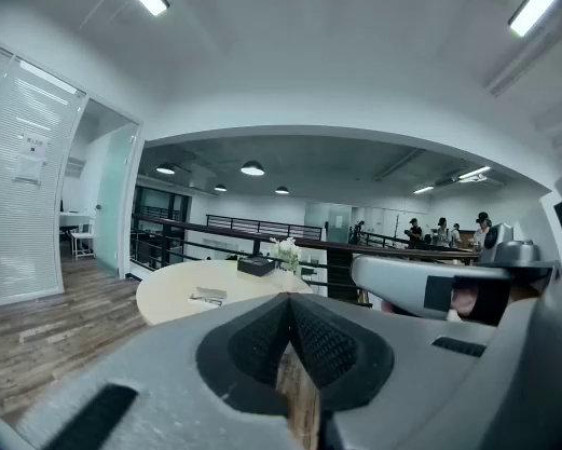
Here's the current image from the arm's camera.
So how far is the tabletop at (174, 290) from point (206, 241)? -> approximately 7.32 m
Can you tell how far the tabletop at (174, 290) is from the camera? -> approximately 0.73 m
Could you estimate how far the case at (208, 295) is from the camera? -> approximately 0.71 m
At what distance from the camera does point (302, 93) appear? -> approximately 1.45 m
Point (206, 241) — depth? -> approximately 7.40 m
